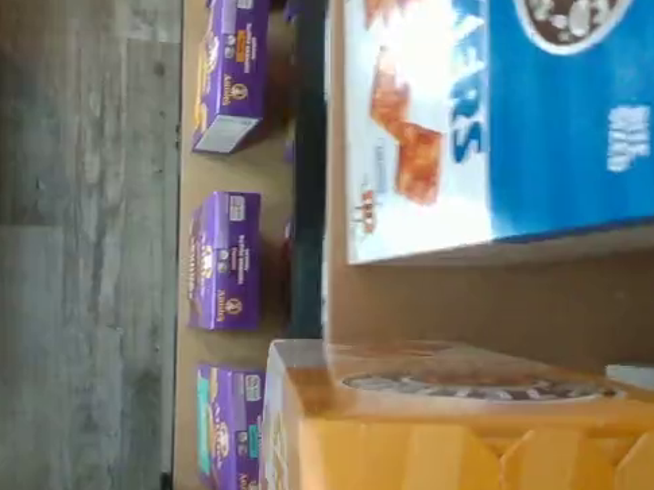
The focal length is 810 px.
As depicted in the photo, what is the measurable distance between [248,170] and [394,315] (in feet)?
2.235

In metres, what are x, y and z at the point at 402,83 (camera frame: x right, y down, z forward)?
(0.027, -0.058, 0.296)

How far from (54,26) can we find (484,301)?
0.843 metres

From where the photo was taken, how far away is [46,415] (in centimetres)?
99.3

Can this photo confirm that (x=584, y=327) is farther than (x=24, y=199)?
No

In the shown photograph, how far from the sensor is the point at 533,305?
38.4 centimetres

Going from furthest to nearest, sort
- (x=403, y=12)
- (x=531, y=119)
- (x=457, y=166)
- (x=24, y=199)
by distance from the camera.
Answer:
(x=24, y=199), (x=403, y=12), (x=457, y=166), (x=531, y=119)

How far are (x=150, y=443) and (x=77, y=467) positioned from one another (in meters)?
0.092

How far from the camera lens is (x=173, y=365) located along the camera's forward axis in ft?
3.423

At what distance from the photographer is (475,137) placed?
0.794ft

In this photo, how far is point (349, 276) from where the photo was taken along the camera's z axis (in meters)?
0.360

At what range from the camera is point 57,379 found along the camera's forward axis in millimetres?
1001

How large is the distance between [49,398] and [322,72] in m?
0.749

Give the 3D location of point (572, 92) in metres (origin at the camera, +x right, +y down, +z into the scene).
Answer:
(0.058, -0.036, 0.197)

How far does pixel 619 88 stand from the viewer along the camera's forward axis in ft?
0.592

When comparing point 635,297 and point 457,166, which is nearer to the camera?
point 457,166

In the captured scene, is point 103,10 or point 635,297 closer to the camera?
point 635,297

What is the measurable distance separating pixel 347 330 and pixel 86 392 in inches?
29.03

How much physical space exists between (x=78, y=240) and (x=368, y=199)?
767 mm

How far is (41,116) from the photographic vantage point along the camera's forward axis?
1026 mm

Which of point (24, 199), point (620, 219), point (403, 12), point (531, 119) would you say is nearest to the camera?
point (620, 219)

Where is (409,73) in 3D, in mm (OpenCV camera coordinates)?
(29, -60, 289)

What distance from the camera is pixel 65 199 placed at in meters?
1.025
